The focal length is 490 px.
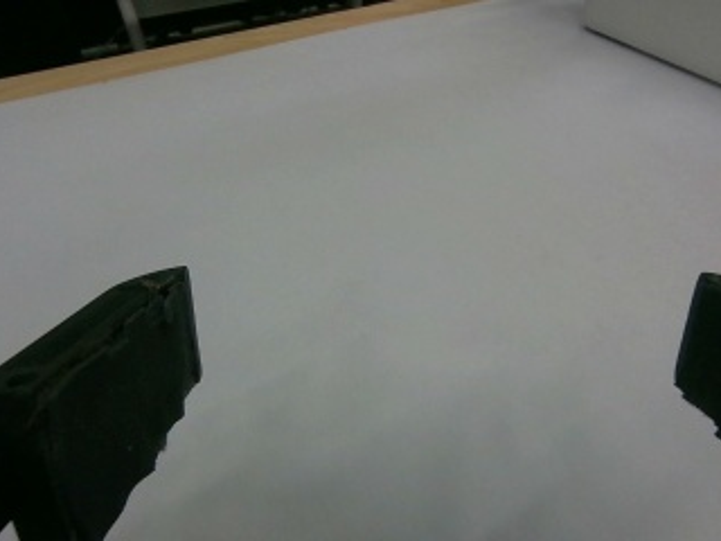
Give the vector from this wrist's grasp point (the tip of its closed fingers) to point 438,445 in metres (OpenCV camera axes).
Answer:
(0.010, 0.052, 0.052)

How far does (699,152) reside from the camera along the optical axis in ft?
0.945

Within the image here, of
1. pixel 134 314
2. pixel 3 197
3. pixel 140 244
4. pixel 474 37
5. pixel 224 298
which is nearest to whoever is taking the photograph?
pixel 134 314

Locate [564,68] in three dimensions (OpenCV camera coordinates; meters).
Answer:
(0.160, -0.158, 0.372)

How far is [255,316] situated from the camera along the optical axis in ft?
0.678

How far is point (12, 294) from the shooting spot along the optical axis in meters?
0.220

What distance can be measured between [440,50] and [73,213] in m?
0.297

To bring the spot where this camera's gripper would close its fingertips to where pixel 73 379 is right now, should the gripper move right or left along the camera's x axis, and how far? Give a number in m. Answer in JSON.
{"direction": "left", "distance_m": 0.051}

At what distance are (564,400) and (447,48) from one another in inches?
12.81

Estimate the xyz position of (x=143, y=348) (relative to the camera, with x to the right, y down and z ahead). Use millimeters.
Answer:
(-32, 11, 73)

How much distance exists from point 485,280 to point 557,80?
0.225m

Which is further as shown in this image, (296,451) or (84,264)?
(84,264)

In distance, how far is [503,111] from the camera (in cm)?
32.6

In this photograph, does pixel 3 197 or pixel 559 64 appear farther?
pixel 559 64

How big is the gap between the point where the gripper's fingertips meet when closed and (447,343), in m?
0.086

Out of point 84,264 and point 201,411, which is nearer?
point 201,411

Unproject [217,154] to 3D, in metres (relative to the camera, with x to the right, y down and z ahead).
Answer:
(-0.084, -0.069, 0.295)

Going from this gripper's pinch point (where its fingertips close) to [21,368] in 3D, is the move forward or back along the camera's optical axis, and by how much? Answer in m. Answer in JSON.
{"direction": "back", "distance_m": 0.053}

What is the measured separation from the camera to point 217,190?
27.0 centimetres

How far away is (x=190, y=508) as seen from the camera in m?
0.154

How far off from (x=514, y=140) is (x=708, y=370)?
9.48 inches

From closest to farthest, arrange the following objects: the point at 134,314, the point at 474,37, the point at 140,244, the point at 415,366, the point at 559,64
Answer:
the point at 134,314 → the point at 415,366 → the point at 140,244 → the point at 559,64 → the point at 474,37

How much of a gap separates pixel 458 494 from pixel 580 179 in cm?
19.3

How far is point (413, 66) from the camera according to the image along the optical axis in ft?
1.238

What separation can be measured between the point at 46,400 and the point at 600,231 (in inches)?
9.53

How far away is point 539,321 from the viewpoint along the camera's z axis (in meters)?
0.200

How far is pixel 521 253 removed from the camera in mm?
229
